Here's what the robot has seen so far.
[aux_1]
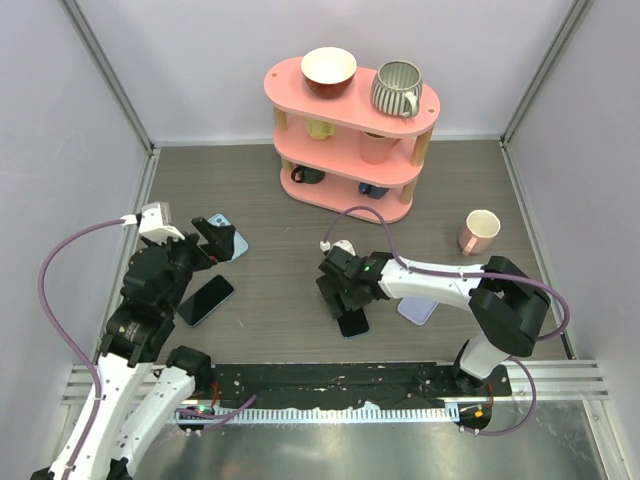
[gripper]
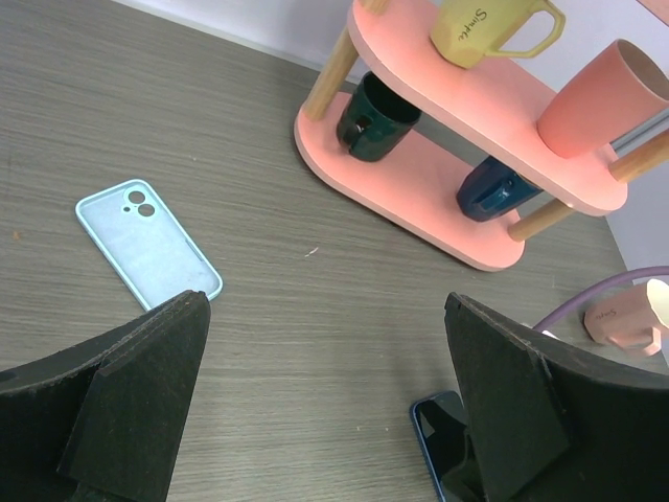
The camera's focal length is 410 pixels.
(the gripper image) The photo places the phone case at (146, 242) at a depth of 408 mm.
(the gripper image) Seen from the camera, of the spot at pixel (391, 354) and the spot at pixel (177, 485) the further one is the spot at pixel (391, 354).
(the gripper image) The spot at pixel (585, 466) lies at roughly 69 mm from the camera.
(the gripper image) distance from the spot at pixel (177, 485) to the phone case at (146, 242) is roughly 223 mm
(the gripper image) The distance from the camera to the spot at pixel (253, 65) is 589 mm.
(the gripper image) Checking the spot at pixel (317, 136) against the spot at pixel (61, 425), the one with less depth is the spot at pixel (61, 425).
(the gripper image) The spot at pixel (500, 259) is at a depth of 593 mm.
